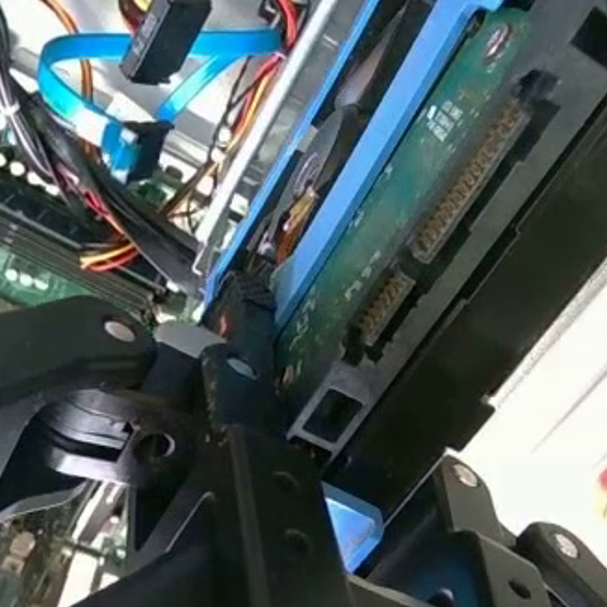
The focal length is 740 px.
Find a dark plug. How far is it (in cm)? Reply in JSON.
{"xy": [167, 32], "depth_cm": 17.7}
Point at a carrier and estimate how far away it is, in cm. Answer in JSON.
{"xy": [405, 127], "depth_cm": 12.7}
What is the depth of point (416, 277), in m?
0.11
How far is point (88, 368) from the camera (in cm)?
9.9
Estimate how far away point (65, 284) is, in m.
0.39
